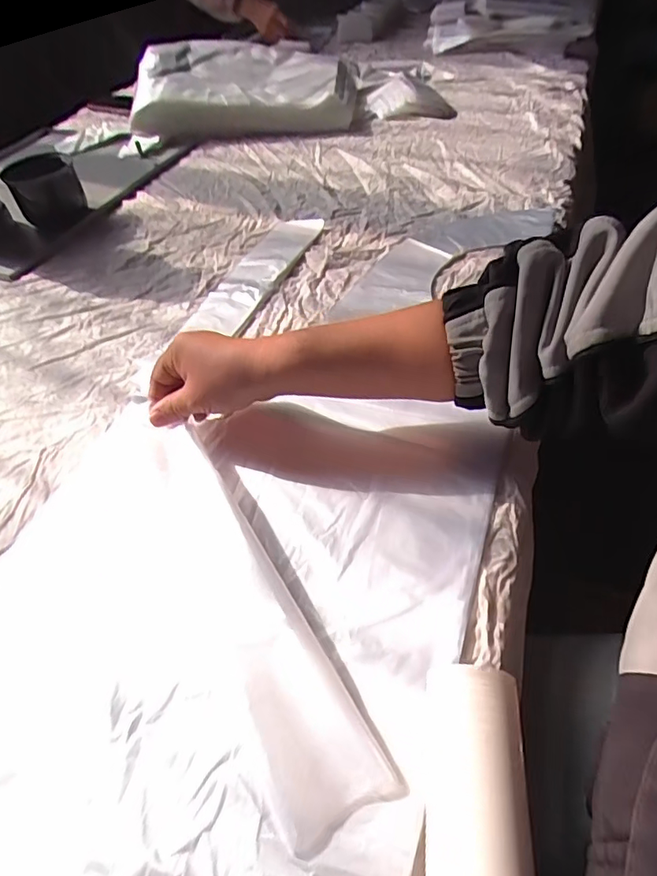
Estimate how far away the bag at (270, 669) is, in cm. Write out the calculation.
Edges: (163, 441), (360, 808)
True size ≈ 26.2 cm
Size in pixels = √((360 − 163)² + (808 − 441)²) = 417 px
Focal length ≈ 520 px
Distance from the camera = focal length × true size ÷ size in pixels = 520 × 26.2 ÷ 417 = 32.7 cm
